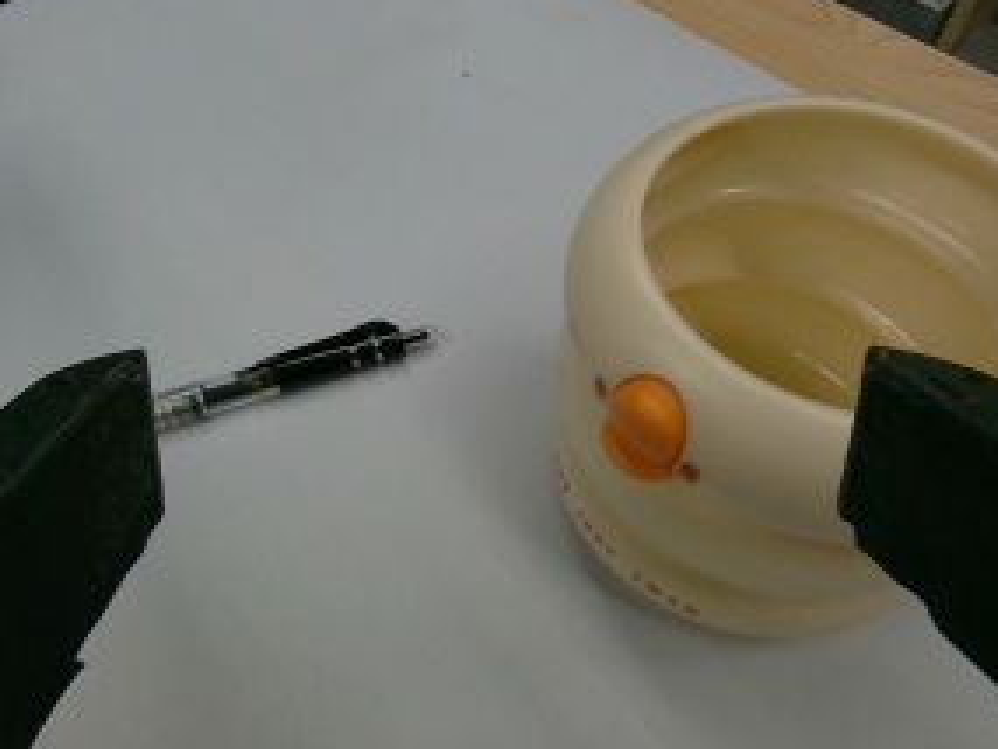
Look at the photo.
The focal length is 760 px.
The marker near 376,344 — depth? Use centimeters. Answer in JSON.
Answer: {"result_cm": 24.8}
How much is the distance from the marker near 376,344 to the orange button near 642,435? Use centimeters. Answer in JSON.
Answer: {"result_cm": 12.5}
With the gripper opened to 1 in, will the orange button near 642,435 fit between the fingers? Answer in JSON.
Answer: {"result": true}
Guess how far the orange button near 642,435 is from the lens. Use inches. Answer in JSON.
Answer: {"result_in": 5.4}
